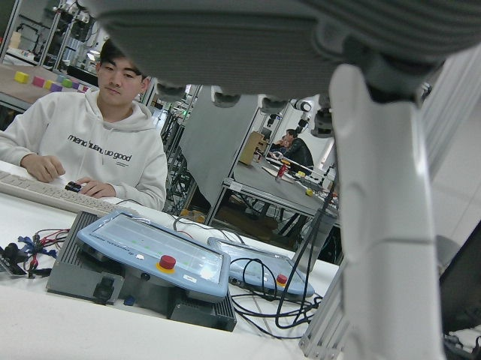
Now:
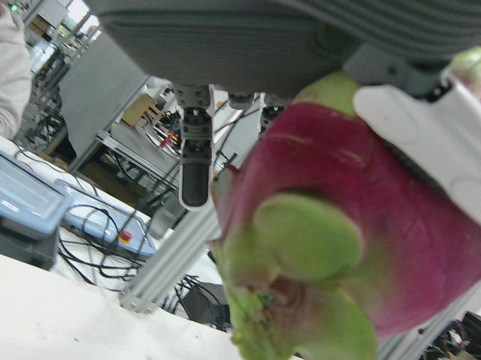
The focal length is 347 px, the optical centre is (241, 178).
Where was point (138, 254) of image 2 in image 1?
[297, 295]
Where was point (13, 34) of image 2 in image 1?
[145, 122]
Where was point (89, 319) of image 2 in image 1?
out of view
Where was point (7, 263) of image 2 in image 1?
[204, 333]
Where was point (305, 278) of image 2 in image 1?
out of view
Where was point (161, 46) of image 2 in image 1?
on the gripper
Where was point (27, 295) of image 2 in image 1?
out of view
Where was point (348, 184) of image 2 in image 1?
out of view
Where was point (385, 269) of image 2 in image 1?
out of view
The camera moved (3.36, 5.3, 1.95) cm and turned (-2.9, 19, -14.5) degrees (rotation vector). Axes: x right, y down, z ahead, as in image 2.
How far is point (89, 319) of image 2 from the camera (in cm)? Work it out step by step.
Match in image 1: out of view, so can't triangulate
Depth ~ 48.3 cm
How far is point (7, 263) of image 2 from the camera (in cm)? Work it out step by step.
Match in image 1: (204, 333)
Lens distortion: small
Without the rotation = (204, 333) rotated by (2.9, -19, 14.5) degrees = (41, 298)
Parallax in y = 298 - 263 = 35 px
Pixels from centre = 298 - 178 = 120 px
Depth = (focal length * move down - pixels from centre * move ahead) / parallax = (347 * 5.3 - 120 * 1.95) / 35 = (1839.1 - 234) / 35 = 1605.1 / 35 = 45.9 cm
